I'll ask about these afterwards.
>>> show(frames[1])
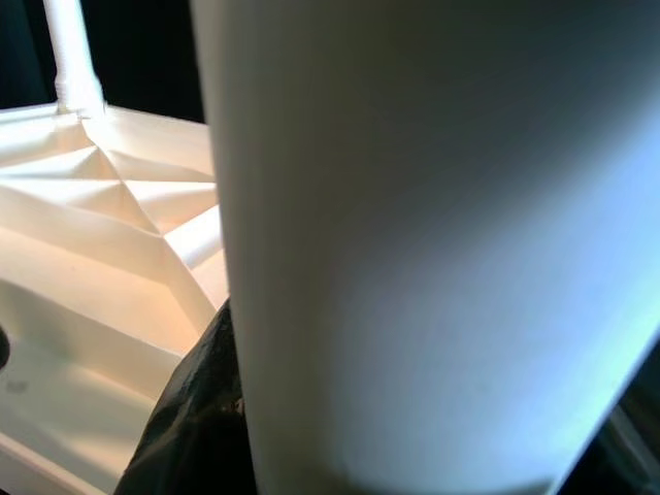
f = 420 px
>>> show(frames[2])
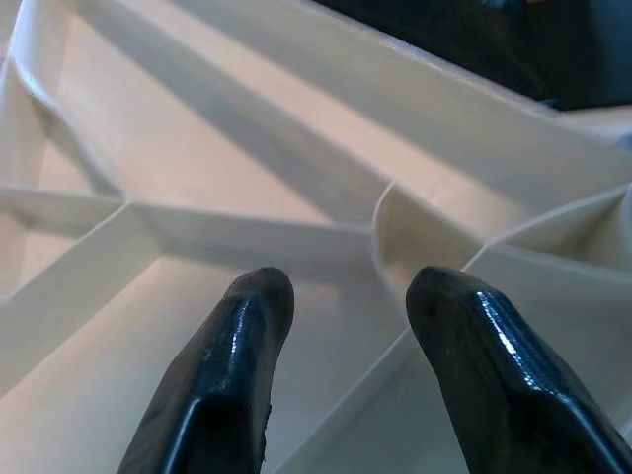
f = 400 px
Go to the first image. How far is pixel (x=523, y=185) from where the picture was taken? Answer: 4.4 cm
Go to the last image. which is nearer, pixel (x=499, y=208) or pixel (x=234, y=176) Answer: pixel (x=499, y=208)
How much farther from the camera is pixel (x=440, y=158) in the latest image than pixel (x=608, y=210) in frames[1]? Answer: 10.7 cm
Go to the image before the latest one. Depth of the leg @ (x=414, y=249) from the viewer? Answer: 4.7 cm
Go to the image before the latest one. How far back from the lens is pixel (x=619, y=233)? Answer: 4.7 cm
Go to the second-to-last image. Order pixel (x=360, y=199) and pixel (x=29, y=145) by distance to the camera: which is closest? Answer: pixel (x=360, y=199)
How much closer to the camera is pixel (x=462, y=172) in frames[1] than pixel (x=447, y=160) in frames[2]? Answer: 10.7 cm
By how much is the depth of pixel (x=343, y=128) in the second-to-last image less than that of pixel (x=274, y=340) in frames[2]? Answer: 3.7 cm
